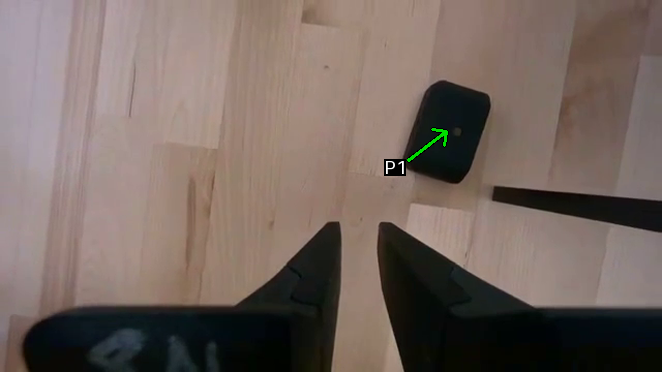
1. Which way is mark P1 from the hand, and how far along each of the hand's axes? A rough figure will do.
0.06m right, then 0.01m up, then 0.12m forward.
